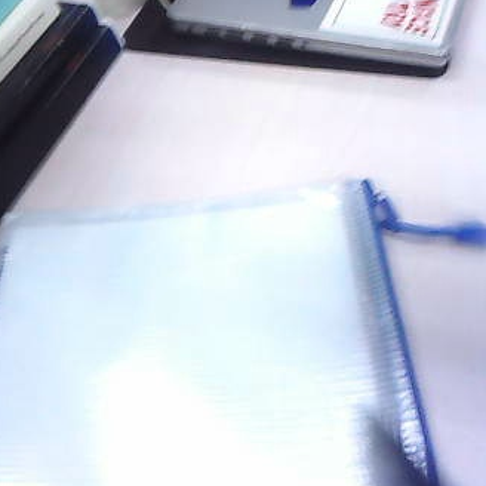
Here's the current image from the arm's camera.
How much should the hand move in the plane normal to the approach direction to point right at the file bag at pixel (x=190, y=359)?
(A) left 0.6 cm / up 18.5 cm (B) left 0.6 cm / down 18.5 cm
B

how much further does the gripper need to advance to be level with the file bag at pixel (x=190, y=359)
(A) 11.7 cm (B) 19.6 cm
B

